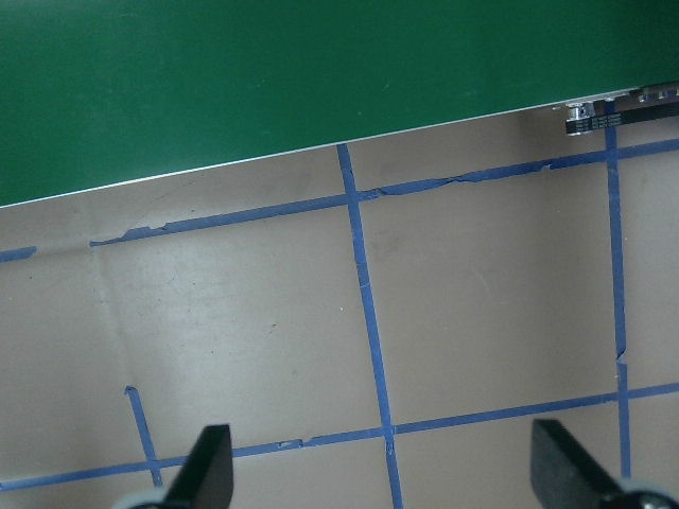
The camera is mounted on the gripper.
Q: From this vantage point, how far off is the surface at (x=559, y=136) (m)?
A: The camera is 0.441 m from the surface at (x=559, y=136).
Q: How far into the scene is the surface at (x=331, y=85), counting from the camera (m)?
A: Close to 0.366 m.
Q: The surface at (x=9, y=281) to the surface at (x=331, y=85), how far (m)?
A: Approximately 0.361 m.
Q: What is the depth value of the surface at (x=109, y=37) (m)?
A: 0.362 m.
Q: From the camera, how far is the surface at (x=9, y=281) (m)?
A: Roughly 0.470 m.
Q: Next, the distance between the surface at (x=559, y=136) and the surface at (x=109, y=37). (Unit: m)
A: ~0.378 m
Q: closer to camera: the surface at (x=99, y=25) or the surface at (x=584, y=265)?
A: the surface at (x=99, y=25)
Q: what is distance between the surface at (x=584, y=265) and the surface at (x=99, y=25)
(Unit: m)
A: They're about 0.457 m apart.
